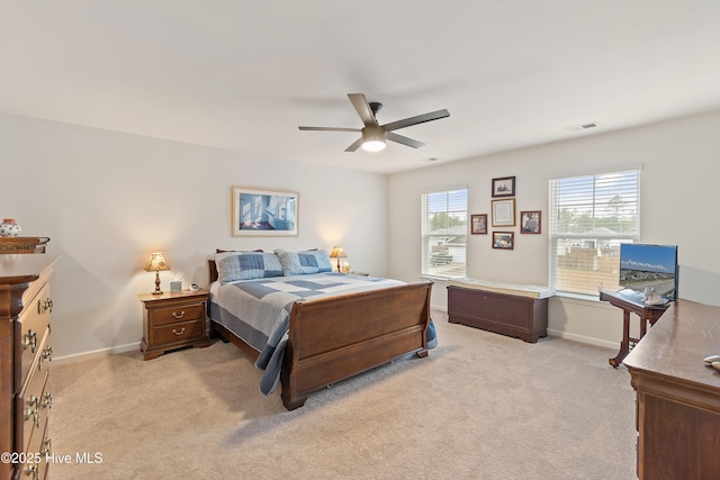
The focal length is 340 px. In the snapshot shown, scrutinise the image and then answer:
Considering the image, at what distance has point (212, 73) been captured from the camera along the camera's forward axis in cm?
238

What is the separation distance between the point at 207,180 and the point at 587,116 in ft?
14.0

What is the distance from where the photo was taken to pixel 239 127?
11.6 ft

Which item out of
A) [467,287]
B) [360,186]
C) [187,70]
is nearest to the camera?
[187,70]

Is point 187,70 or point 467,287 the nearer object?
point 187,70

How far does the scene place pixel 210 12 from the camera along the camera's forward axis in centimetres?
174

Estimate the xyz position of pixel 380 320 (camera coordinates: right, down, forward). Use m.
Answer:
(0.19, 0.75, 3.13)

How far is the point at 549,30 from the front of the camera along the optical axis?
190cm

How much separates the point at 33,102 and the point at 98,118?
0.46m

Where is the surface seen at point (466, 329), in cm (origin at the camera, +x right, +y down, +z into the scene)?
(143, 121, 455)

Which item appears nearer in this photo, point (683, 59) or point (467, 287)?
point (683, 59)

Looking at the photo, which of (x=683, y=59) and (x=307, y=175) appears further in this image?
(x=307, y=175)

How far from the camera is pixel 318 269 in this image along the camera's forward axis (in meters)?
4.76

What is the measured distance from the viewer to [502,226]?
4.77 metres

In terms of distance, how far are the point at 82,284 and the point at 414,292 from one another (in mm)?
3437

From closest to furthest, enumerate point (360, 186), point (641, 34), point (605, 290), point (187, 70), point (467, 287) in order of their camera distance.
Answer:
point (641, 34), point (187, 70), point (605, 290), point (467, 287), point (360, 186)

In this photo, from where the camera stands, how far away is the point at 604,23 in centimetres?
183

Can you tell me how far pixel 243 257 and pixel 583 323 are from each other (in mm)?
4169

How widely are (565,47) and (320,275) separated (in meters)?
3.43

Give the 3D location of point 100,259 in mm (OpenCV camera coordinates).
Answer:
(-2765, 204, 3607)

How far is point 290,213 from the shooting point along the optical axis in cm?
505

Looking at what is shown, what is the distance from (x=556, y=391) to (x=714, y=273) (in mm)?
1973

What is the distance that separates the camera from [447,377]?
3.08 meters
